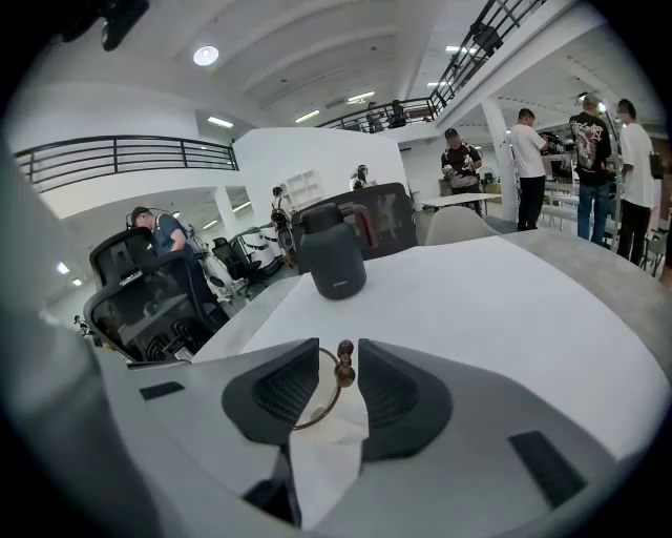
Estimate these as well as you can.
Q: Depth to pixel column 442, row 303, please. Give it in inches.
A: 9.9 in.
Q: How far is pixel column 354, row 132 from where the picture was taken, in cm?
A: 259.9 cm.
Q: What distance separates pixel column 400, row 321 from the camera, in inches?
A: 9.8 in.
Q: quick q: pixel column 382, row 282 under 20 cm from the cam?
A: No.
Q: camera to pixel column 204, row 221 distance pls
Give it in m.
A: 3.912 m.
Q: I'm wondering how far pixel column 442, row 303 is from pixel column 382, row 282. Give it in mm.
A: 153 mm.
